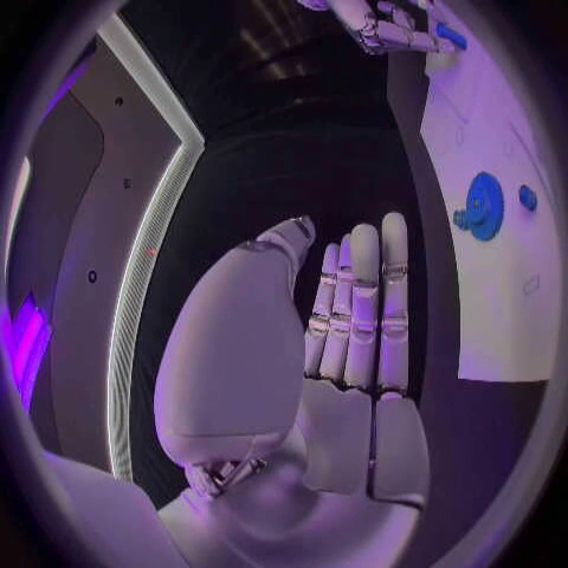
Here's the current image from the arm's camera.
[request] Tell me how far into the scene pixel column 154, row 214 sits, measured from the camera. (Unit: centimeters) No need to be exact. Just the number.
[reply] 120
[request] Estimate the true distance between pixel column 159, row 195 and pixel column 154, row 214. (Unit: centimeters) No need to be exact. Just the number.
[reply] 16
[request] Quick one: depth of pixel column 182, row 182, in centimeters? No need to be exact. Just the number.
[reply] 132
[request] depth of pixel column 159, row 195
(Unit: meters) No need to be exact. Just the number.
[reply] 1.20
